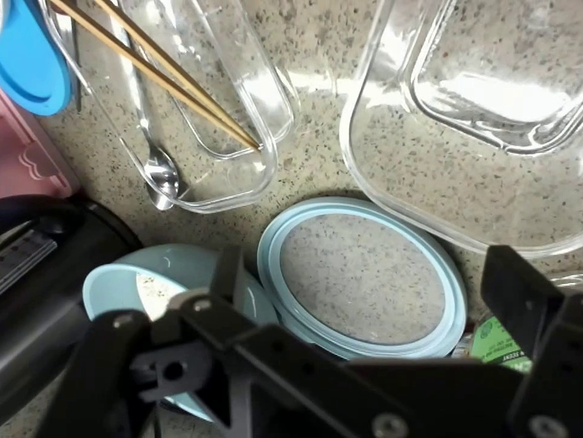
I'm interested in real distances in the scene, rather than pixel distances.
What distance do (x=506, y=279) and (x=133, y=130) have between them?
0.362 m

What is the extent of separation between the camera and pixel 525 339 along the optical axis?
13.5cm

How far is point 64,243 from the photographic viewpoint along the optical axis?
0.471m

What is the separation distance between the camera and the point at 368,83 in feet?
0.986

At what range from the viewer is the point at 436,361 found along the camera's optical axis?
99mm

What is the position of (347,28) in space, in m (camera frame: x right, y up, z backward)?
(0.035, 0.122, -0.286)

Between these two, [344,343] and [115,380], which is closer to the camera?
[115,380]

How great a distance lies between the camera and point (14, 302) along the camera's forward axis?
1.381 ft

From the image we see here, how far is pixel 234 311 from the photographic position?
0.372 feet

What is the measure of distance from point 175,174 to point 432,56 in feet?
0.822

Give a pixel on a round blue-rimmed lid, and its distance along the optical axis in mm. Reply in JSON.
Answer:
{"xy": [359, 273], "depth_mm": 411}

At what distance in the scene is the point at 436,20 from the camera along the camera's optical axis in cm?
26.4

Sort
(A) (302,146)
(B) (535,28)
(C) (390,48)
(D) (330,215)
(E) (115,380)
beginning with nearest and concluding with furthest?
(E) (115,380)
(B) (535,28)
(C) (390,48)
(A) (302,146)
(D) (330,215)

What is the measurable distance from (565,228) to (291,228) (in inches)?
8.30

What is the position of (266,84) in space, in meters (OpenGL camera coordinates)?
(-0.018, 0.100, -0.331)

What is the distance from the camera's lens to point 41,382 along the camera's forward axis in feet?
1.437

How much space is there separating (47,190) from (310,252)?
301mm

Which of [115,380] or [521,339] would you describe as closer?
[115,380]
